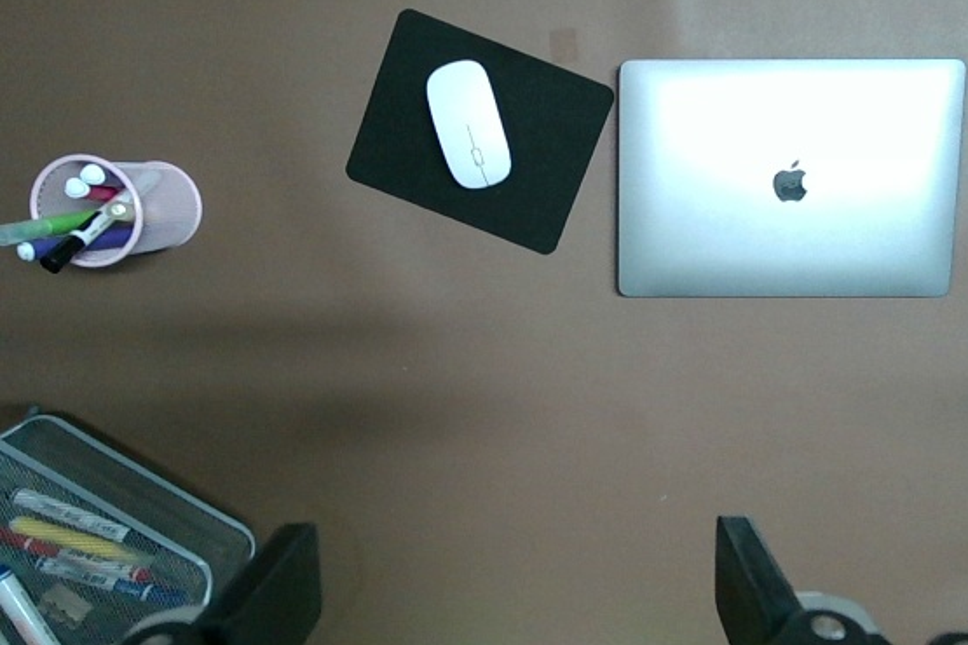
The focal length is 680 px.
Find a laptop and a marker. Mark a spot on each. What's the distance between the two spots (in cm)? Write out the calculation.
Laptop: pixel (780, 176), depth ≈ 60.3 cm
Marker: pixel (117, 236), depth ≈ 56.0 cm
Offset in the image plane ≈ 56.9 cm
Depth offset = 60.3 - 56.0 = 4.3 cm
Straight-line distance = √(offset in the image plane² + depth offset²) = √(56.9² + 4.3²) = 57.1 cm
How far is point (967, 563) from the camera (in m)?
0.657
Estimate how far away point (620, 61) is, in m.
0.601
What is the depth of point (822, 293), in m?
0.619
